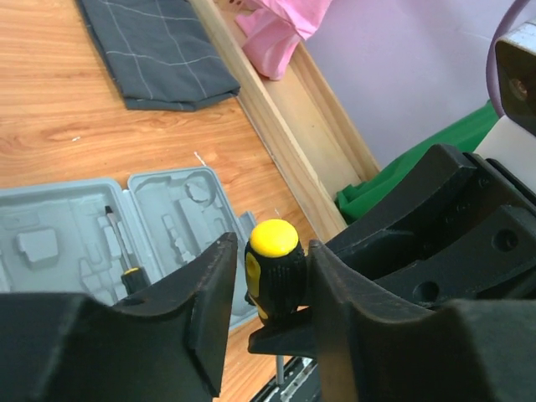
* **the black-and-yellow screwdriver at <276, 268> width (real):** 2.4 cm.
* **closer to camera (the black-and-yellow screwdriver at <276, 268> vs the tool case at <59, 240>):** The black-and-yellow screwdriver.
